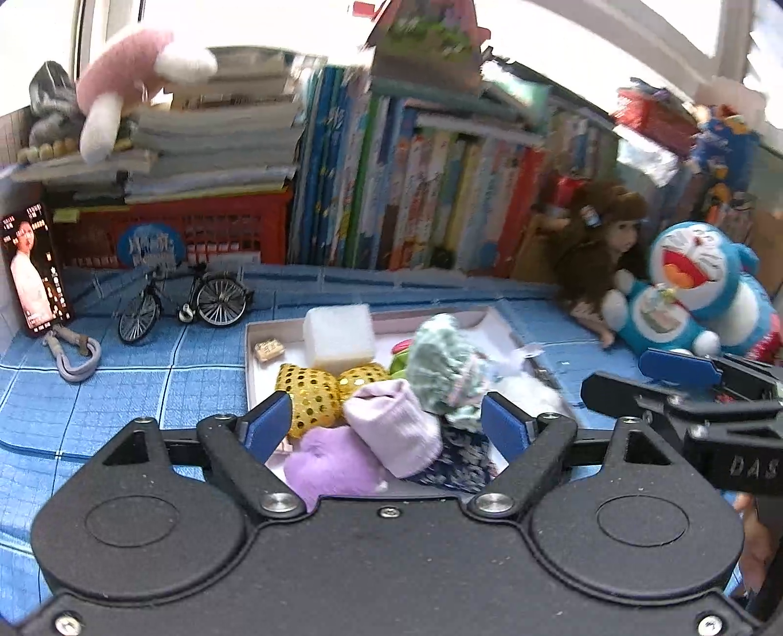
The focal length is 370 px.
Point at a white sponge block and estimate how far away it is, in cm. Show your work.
Pixel: (338, 334)
Edge pixels: (305, 342), (374, 337)
Size in the image = sqrt((374 - 305)^2 + (342 - 337)^2) = 69 px
Physical size: about 6.4 cm
Depth = focal length * physical size / size in the image = 370 * 6.4 / 69 = 34.3 cm
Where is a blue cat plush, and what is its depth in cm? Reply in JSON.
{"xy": [648, 319], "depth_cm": 44.2}
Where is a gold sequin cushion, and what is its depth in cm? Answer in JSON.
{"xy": [313, 392], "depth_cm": 30.0}
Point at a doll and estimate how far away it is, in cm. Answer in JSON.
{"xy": [596, 243], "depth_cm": 49.1}
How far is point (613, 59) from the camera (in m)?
0.549
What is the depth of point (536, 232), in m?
0.551
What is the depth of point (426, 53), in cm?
41.9
